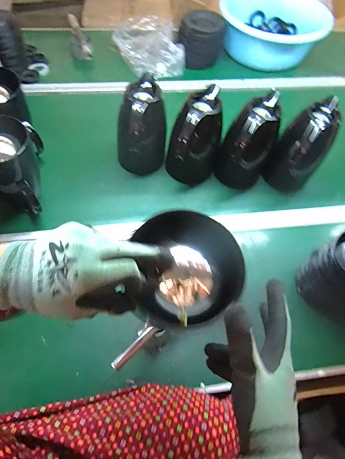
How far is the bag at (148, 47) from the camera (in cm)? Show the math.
Edge pixels: (116, 47), (184, 47)
Physical span ≈ 23.2 cm
Span in pixels = 184 − 116 = 68 px
Focal length ≈ 290 px
Depth = focal length × physical span ÷ span in pixels = 290 × 23.2 ÷ 68 = 98.9 cm
